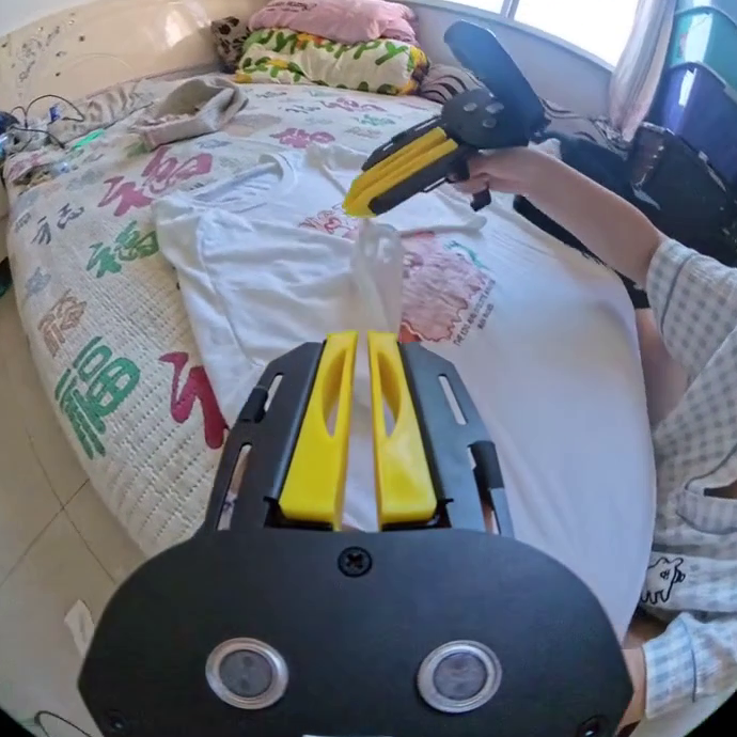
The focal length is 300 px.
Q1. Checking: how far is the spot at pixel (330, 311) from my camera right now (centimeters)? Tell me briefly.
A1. 32.6 cm.

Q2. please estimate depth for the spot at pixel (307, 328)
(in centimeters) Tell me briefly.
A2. It's roughly 31.0 cm from the lens.

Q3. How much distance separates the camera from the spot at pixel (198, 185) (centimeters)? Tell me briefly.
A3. About 41.3 cm from the camera.

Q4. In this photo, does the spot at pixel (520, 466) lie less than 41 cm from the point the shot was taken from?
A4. Yes.

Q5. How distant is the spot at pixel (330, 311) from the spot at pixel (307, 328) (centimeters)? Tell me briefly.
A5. Approximately 3.5 cm.

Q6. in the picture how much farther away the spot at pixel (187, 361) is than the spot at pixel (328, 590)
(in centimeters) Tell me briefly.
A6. It's 21.9 cm farther away.

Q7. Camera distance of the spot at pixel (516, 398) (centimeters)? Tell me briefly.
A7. I'd say 31.2 cm.

